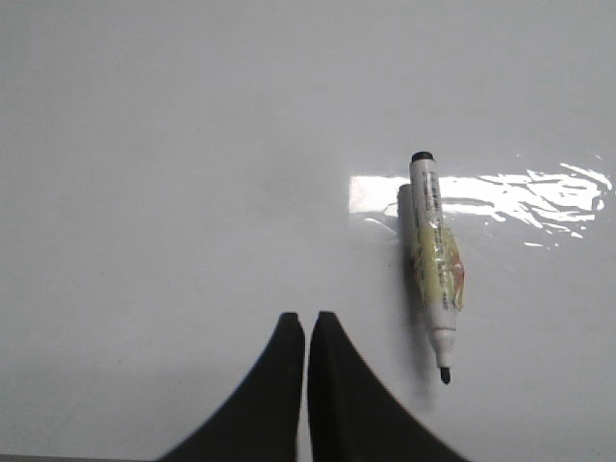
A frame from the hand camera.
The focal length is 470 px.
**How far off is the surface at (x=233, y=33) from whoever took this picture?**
Close to 35.4 cm.

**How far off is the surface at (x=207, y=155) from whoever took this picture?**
Close to 31.2 cm.

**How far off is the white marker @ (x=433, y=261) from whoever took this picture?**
Close to 25.8 cm.

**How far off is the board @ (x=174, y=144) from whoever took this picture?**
Close to 31.4 cm.

